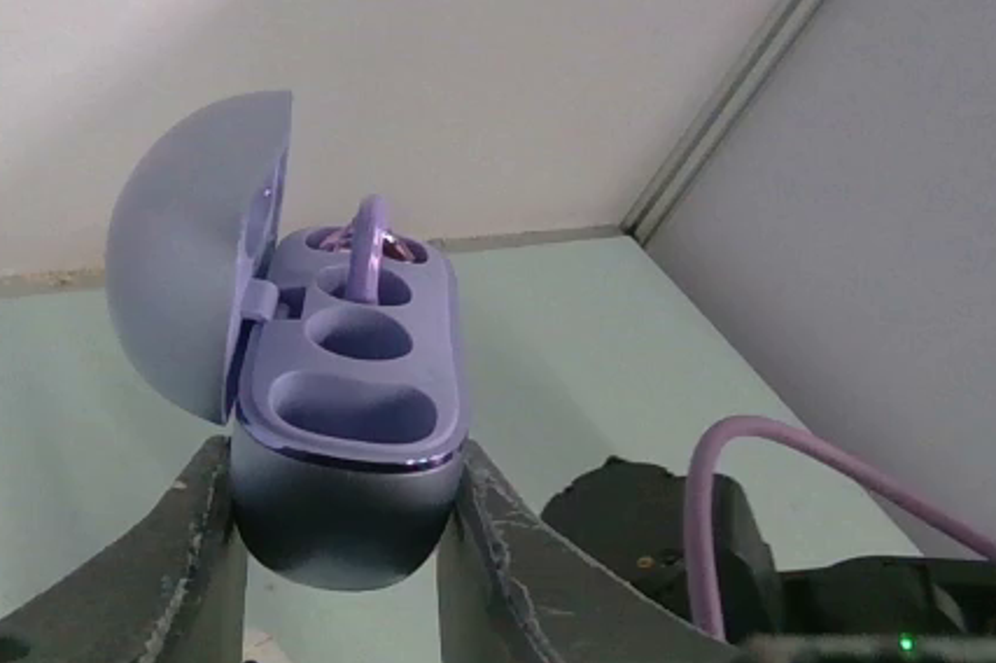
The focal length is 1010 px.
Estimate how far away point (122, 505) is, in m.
0.580
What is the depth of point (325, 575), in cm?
9.4
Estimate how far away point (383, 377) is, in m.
0.120
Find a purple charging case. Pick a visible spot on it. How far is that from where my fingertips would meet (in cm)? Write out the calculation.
Where the fingertips would meet: pixel (353, 463), depth ≈ 14.9 cm
Purple charging case: pixel (292, 335), depth ≈ 12.5 cm
Ahead = object depth - fingertip depth = 12.5 - 14.9 = -2.4 cm
Right of the fingertips ≈ -0.7 cm
Down from the fingertips ≈ -1.9 cm
Straight-line distance = sqrt(ahead^2 + right^2 + down^2) = sqrt((-2.4)^2 + (-0.7)^2 + (-1.9)^2) = 3.1 cm
